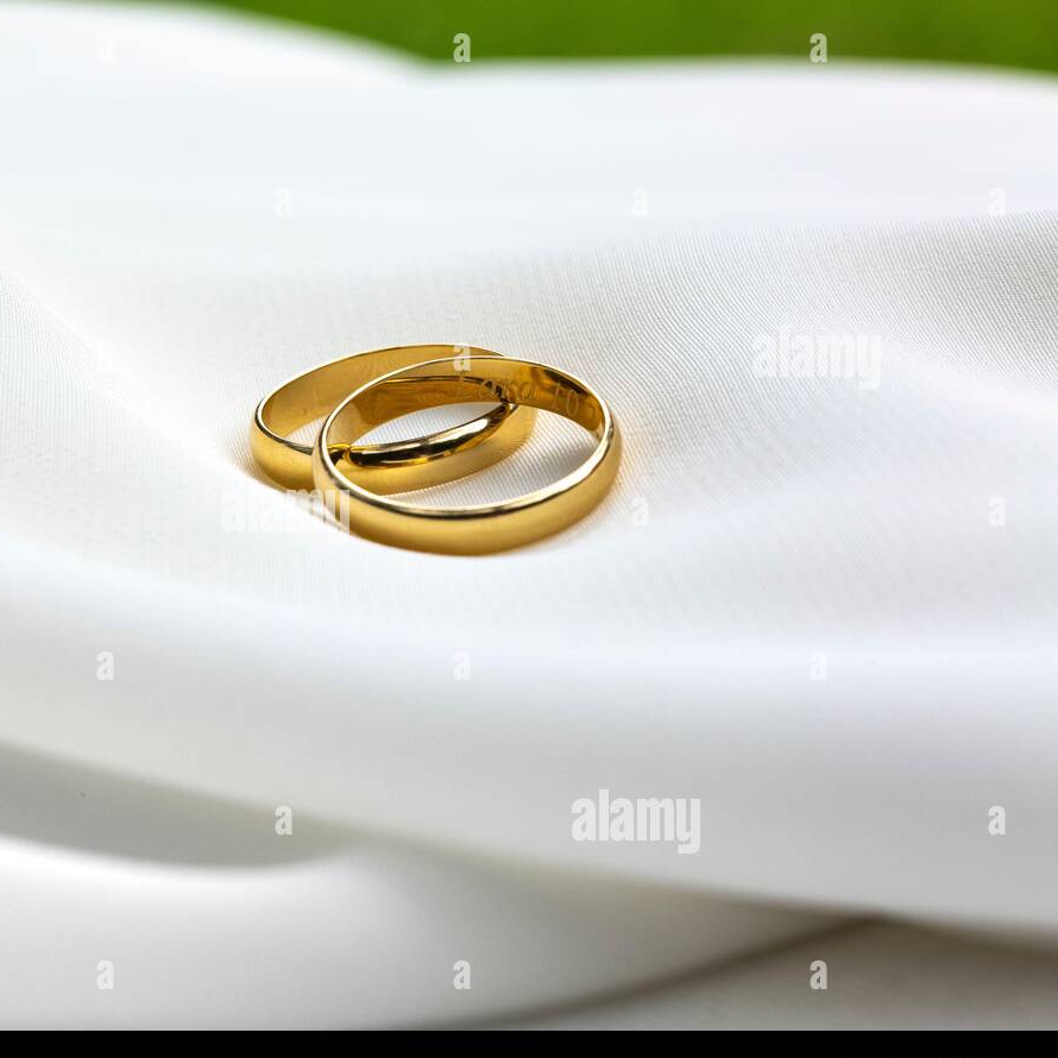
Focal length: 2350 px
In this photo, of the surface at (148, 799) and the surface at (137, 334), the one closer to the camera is the surface at (148, 799).
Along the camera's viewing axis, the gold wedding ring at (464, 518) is 6.1 inches out.
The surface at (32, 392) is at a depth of 6.2 inches.
